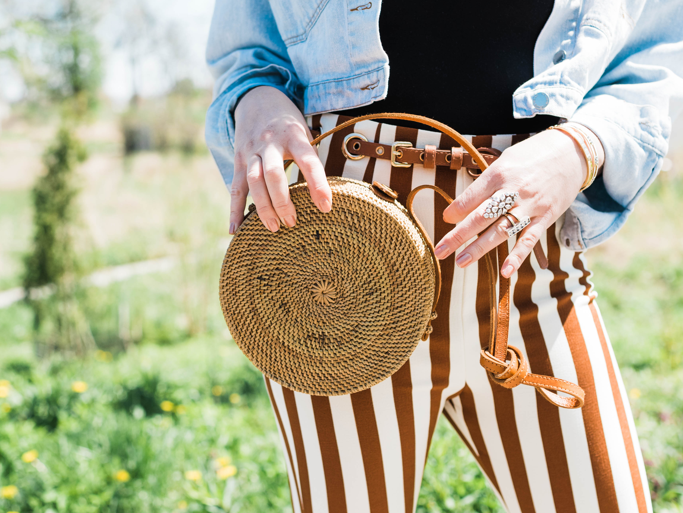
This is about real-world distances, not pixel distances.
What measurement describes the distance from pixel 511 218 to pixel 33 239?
520cm

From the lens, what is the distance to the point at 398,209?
889 millimetres

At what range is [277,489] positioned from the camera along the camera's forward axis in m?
2.37

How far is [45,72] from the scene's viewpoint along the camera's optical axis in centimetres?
2513

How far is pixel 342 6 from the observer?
3.25 feet

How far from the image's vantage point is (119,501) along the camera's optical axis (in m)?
2.43

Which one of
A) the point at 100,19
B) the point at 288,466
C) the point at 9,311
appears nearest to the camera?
the point at 288,466

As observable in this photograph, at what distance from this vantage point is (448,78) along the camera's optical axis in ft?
3.17

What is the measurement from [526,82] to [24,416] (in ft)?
10.3

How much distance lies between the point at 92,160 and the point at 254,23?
21.7 m

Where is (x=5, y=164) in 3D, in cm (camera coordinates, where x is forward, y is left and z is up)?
(2047, 1044, 284)

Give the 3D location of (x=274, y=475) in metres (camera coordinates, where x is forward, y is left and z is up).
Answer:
(2.48, 0.25, -0.82)

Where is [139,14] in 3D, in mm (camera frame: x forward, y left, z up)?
(11820, 3571, 4269)

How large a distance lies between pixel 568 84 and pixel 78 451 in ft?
8.02

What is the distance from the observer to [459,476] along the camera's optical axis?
2179 millimetres

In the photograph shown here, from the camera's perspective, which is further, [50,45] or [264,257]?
[50,45]

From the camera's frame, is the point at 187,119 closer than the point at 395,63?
No

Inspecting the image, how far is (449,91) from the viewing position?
3.18 ft

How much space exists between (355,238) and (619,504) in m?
0.52

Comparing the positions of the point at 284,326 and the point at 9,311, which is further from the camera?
the point at 9,311

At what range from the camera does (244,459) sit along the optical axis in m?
2.76

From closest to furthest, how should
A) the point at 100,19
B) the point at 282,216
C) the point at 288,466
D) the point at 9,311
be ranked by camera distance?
the point at 282,216
the point at 288,466
the point at 9,311
the point at 100,19

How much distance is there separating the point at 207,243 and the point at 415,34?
17.8 ft
